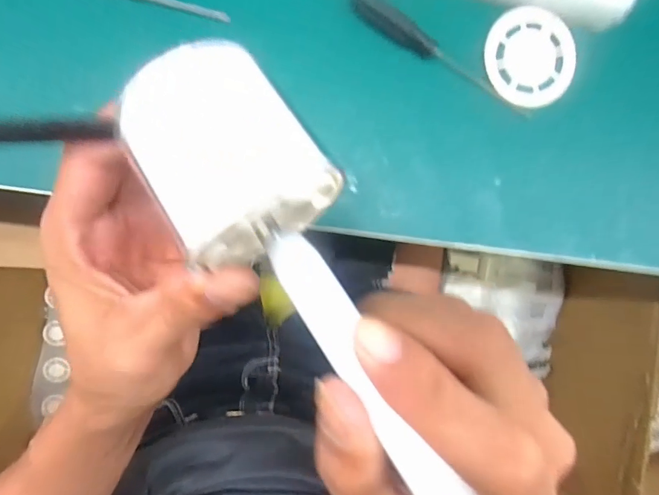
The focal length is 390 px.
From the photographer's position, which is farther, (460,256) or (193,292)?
(460,256)

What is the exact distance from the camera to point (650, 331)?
2.029ft

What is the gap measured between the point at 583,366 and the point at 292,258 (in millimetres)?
807

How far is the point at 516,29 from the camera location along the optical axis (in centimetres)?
24.6

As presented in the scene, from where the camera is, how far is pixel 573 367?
755 millimetres

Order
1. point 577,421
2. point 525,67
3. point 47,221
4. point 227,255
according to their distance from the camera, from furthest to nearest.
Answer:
point 577,421 → point 525,67 → point 47,221 → point 227,255

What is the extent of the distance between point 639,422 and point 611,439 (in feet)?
0.240

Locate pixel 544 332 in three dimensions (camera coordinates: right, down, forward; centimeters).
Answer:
(45.1, 17.9, 82.3)

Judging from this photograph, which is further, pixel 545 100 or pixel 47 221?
pixel 545 100

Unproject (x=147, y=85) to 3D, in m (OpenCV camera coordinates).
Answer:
(-0.054, -0.048, 0.116)

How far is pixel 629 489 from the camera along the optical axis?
61.7 centimetres

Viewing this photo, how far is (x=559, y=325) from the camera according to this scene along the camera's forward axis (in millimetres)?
793

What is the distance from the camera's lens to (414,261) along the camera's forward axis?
1.732ft

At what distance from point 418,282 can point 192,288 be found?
1.365 ft

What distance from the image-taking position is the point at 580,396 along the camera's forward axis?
738 millimetres

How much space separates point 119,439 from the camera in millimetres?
222

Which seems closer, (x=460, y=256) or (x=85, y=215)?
(x=85, y=215)

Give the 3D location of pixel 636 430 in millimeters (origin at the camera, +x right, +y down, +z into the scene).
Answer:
(495, 293, 633)

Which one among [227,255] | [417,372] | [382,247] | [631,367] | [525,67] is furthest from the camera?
[631,367]

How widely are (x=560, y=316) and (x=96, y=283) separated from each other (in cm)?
85.1

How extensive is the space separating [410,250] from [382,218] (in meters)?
0.292

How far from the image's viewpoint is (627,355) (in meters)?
0.649

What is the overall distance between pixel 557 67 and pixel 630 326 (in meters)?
0.581
